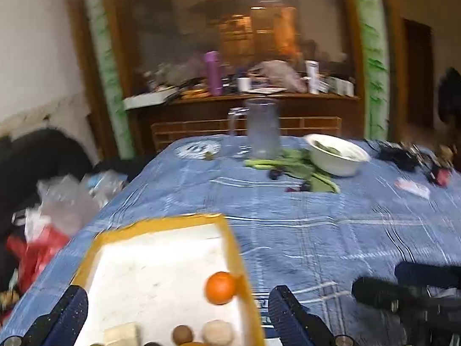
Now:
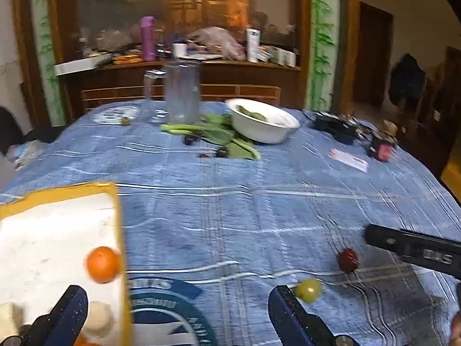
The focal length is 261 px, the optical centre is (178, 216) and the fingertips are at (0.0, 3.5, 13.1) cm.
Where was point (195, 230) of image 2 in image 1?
[295, 257]
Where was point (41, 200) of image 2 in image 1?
[149, 228]
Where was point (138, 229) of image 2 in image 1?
[245, 257]
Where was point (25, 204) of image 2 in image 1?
[131, 231]
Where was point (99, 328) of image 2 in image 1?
[225, 343]
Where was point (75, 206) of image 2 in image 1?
[182, 235]
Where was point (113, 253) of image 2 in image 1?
[232, 278]
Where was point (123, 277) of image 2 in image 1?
[245, 298]
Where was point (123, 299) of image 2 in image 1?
[247, 317]
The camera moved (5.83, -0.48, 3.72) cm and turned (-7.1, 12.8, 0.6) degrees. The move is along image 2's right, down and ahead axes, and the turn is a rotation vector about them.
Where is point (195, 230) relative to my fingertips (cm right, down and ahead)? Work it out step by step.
Match in image 1: (295, 257)
Lens distortion: too large to triangulate
Depth ≈ 30.3 cm
Right of the camera = (x - centre x) · depth / focal length = (195 - 178) · 30.3 / 261 = 2.0 cm
Down from the camera = (y - centre y) · depth / focal length = (230 - 216) · 30.3 / 261 = 1.6 cm
Offset = (right, down, depth) - fingertips = (2.0, 1.6, 30.3) - (0.0, 3.5, 13.1) = (2.0, -1.9, 17.2) cm
Would the fingertips close on that exact spot? no
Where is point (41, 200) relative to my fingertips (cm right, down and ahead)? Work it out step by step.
Match in image 1: (149, 228)
Lens distortion: too large to triangulate
Depth ≈ 30.5 cm
Right of the camera ≈ -17.7 cm
Down from the camera ≈ -2.1 cm
Offset = (right, down, depth) - fingertips = (-17.7, -2.1, 30.5) - (0.0, 3.5, 13.1) = (-17.7, -5.6, 17.4) cm
Would the fingertips close on that exact spot? no
